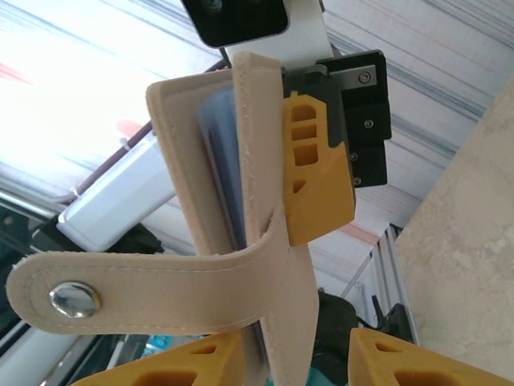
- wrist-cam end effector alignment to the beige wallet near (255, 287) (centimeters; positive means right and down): -1.0, -1.7
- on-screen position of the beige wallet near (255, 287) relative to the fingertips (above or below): above
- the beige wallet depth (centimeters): 8.7
